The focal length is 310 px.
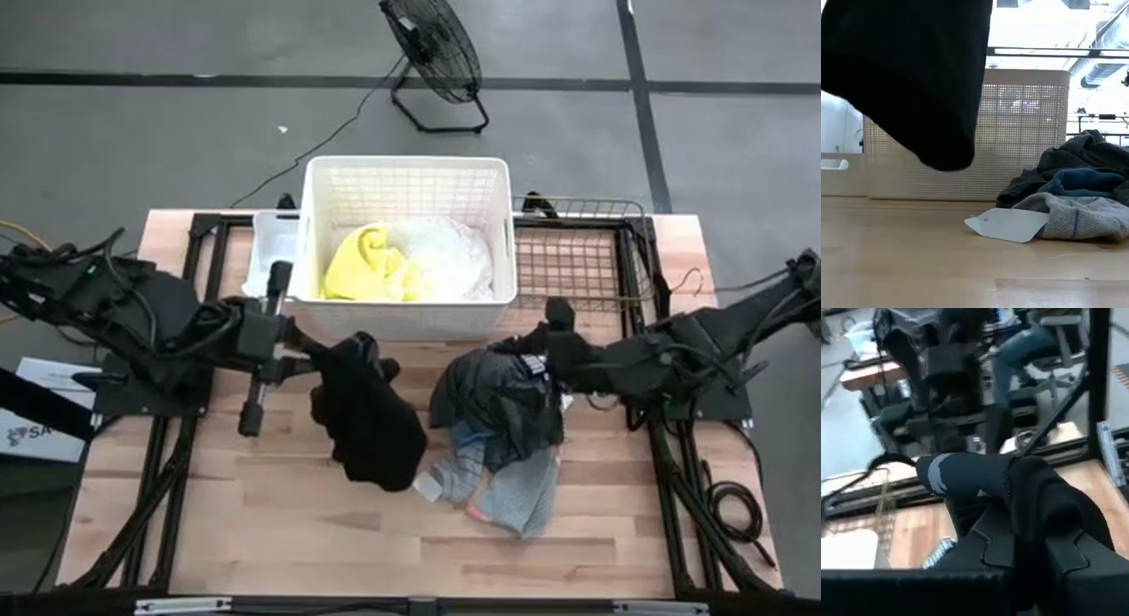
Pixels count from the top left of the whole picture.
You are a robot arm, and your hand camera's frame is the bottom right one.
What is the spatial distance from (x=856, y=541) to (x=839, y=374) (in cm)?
416.2

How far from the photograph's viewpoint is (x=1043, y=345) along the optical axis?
2.140 meters

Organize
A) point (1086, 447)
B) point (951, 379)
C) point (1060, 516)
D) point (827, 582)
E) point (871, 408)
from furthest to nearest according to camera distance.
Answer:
point (871, 408) → point (1086, 447) → point (951, 379) → point (1060, 516) → point (827, 582)

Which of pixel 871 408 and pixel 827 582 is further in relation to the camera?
pixel 871 408

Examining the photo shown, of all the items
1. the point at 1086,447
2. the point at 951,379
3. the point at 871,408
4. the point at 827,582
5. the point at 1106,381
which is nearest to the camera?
the point at 827,582

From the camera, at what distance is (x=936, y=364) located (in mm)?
329

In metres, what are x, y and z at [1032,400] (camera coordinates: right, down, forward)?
(0.067, -0.073, 0.361)

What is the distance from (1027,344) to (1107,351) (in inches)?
66.12

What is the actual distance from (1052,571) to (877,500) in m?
0.791

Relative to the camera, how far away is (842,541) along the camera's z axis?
1.508 ft

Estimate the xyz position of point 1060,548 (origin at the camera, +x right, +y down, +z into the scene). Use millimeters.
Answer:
(19, 19, 67)

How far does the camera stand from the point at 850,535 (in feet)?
1.492

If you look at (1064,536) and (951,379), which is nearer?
(1064,536)

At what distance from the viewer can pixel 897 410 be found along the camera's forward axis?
371mm

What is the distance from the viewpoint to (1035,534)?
0.078m

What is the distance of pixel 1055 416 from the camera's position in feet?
2.317

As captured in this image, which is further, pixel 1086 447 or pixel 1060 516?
pixel 1086 447

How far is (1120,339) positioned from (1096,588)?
4170 millimetres

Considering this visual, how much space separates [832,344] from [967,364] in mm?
5724

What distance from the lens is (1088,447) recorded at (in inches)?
30.57

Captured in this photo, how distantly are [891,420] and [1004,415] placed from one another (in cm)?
13.4

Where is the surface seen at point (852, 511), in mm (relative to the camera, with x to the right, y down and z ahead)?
(-312, 125, 803)

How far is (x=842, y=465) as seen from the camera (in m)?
2.478
